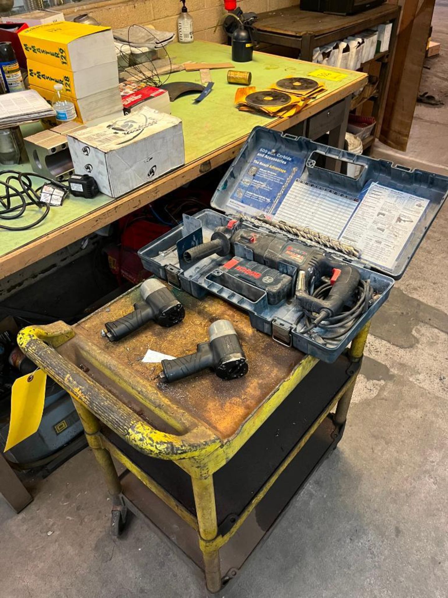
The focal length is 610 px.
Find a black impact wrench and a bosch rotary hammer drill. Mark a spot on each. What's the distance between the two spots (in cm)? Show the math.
Black impact wrench: at (210, 356), depth ~ 116.6 cm
Bosch rotary hammer drill: at (288, 256), depth ~ 133.0 cm
Offset across the image ~ 26.2 cm
Depth offset = 133.0 - 116.6 = 16.4 cm
Distance = sqrt(offset across the image**2 + depth offset**2) = sqrt(26.2**2 + 16.4**2) = 30.9 cm
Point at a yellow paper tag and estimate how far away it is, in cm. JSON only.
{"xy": [26, 406], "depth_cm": 121.3}
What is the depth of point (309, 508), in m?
1.68
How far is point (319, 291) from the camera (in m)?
1.29
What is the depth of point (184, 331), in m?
1.28
